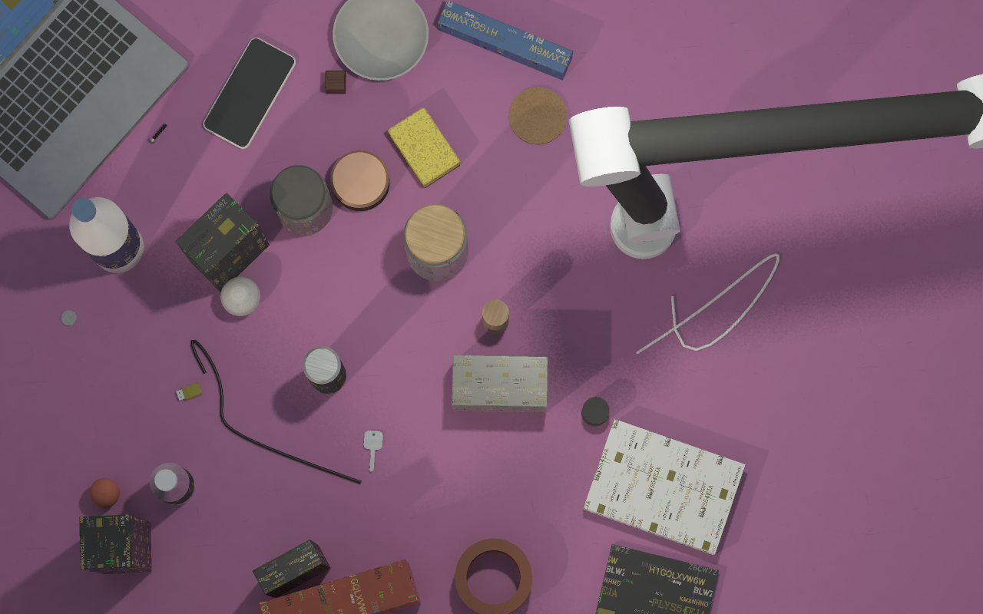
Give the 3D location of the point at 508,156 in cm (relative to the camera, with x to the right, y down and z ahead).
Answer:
(2.4, -22.0, 356.8)

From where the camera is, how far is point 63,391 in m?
3.519

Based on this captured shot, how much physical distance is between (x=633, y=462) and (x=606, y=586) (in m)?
0.180

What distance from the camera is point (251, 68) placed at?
3.579 meters

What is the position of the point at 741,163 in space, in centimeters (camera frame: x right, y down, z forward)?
(36.4, -21.0, 356.6)

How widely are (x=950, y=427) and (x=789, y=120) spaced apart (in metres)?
0.741

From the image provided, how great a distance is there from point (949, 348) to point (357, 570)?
0.909m

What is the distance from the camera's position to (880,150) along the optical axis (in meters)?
3.568

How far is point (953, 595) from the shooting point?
347.4 centimetres

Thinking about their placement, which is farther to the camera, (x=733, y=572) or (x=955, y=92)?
(x=733, y=572)

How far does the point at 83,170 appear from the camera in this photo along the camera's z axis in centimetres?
355.4

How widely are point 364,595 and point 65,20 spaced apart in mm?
968

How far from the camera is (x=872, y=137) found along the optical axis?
2.991 meters

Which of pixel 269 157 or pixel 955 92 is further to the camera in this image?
pixel 269 157

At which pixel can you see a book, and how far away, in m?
(664, 486), 3.470 m

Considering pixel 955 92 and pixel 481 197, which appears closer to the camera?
pixel 955 92

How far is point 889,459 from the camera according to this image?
11.491ft

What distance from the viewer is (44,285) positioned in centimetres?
354.2
